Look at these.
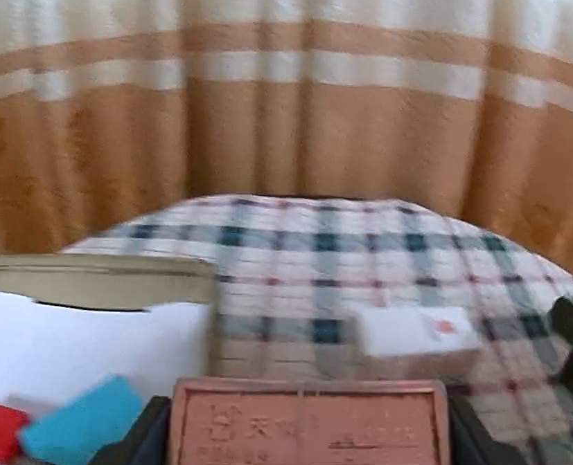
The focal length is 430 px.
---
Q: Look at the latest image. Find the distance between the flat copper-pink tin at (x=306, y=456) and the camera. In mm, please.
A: 88
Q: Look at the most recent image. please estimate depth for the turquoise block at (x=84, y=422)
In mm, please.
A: 165
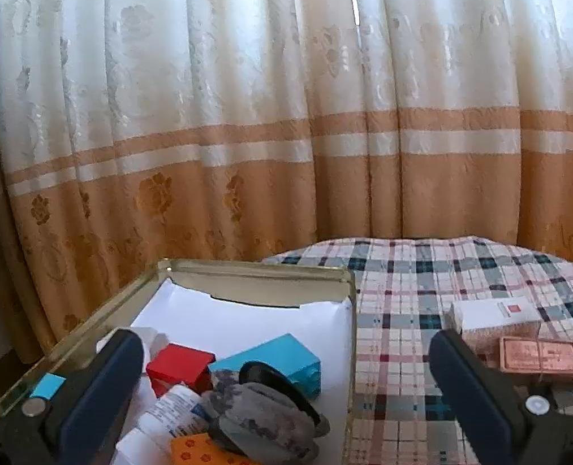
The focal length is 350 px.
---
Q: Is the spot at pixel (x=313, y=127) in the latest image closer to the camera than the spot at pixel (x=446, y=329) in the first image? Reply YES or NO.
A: NO.
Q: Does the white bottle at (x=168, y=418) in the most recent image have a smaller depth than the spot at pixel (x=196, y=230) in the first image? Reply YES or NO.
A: YES.
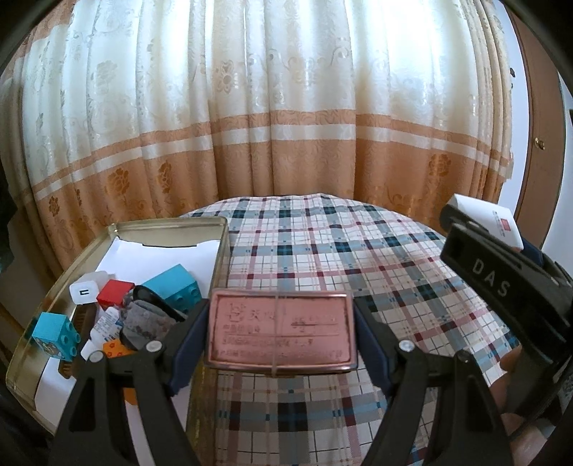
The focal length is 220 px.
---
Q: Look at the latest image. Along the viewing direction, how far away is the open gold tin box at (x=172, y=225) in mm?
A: 282
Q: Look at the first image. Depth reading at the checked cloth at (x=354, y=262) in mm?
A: 348
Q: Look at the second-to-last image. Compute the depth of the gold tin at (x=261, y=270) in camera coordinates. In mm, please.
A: 326
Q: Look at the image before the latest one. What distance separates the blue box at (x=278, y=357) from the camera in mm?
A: 214
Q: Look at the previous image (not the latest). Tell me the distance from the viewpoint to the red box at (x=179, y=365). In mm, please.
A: 207
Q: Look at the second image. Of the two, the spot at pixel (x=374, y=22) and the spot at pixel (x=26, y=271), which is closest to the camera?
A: spot at pixel (x=374, y=22)
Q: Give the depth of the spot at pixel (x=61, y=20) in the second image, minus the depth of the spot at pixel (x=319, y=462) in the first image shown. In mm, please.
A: 437
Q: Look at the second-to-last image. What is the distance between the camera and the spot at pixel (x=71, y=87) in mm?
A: 577
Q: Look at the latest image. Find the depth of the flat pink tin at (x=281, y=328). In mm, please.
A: 95
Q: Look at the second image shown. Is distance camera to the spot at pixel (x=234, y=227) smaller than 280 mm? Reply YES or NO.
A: NO.
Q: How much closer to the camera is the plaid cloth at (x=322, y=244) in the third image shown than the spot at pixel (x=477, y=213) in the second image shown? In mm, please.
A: 145
